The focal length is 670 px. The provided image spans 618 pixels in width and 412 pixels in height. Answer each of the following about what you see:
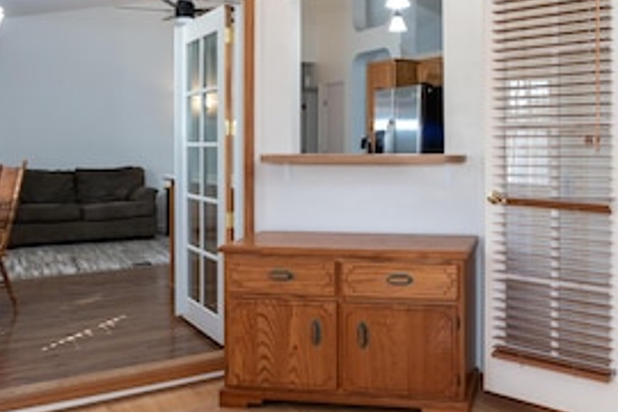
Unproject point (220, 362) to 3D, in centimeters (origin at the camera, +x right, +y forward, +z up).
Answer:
(-42, 384, -81)

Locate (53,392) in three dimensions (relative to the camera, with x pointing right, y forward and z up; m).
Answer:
(-1.13, 3.56, -0.84)

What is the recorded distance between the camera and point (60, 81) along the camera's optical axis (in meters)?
9.55

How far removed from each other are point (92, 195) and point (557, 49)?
24.4 feet

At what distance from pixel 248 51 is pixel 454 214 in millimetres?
1393

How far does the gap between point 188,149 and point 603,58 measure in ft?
9.03

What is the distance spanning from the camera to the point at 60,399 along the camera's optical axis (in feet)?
11.7

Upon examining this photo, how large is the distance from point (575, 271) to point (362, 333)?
980mm

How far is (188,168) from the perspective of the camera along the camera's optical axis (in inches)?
178

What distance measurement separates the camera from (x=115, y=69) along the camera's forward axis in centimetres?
979

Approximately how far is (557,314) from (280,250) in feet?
4.14

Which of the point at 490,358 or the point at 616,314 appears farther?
the point at 490,358

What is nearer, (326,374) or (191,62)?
(326,374)

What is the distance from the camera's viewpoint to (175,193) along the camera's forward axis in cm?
481

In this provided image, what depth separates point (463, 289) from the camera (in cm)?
294

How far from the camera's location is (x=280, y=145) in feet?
12.1

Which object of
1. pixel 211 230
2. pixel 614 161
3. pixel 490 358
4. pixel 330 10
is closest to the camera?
pixel 614 161

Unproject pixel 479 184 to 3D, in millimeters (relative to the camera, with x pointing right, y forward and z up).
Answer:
(852, 3266, 108)

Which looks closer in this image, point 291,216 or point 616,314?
point 616,314

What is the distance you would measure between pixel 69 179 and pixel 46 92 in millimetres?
1291

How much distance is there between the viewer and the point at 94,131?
9789mm

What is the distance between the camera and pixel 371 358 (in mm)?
3105

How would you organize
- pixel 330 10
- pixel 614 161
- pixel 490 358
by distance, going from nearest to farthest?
pixel 614 161
pixel 490 358
pixel 330 10
